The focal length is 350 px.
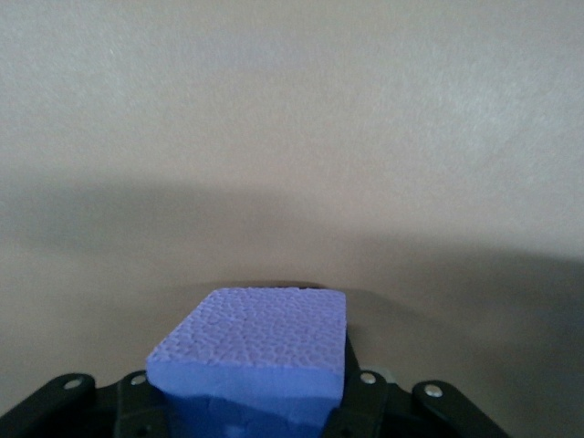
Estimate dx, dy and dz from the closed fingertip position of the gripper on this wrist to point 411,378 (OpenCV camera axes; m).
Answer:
(0.068, 0.015, 0.011)

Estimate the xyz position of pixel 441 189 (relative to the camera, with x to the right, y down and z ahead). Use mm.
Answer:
(66, -15, 159)

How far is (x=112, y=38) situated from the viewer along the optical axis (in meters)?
0.15

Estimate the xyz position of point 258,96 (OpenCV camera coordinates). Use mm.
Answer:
(-16, -55, 155)

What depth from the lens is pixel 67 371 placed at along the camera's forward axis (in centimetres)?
17.8

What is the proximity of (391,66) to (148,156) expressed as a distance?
0.12 meters

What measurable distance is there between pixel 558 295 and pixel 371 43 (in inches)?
5.71

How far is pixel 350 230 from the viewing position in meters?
0.16

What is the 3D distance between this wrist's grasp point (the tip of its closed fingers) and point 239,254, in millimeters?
50

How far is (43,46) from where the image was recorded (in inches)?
6.03

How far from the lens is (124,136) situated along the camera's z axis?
15.9cm

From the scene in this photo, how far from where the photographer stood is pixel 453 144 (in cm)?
15.6

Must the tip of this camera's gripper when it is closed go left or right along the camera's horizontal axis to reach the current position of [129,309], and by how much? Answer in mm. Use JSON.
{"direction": "left", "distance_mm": 71}

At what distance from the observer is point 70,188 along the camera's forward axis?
6.42 inches

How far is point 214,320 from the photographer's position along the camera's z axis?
122 mm

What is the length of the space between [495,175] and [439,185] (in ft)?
0.08

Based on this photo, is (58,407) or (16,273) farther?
(16,273)

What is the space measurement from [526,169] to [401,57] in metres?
0.07

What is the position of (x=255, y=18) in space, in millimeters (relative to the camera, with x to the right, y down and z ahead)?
(-17, -87, 149)

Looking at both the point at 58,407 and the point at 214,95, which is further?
the point at 214,95

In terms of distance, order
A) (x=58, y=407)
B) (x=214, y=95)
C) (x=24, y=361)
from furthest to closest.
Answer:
1. (x=24, y=361)
2. (x=214, y=95)
3. (x=58, y=407)

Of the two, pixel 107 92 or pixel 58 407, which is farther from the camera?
pixel 107 92

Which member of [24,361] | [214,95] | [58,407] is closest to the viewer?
[58,407]

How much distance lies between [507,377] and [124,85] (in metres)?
0.23

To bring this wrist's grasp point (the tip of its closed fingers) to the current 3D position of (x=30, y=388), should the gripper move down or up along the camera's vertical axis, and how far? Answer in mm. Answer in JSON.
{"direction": "down", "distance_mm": 23}

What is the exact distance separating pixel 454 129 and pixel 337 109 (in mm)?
53

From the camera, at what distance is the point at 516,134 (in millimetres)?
155
